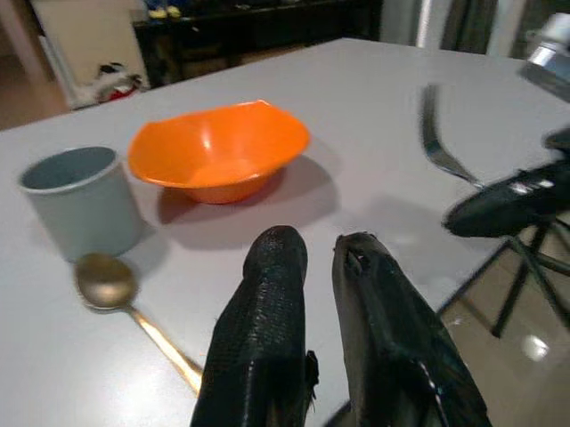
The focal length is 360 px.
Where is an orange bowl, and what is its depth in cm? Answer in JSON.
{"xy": [220, 153], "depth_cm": 44.0}
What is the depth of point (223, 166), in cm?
43.0
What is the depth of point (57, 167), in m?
0.32
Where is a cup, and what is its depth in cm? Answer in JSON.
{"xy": [77, 191], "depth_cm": 27.2}
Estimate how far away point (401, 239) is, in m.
0.32
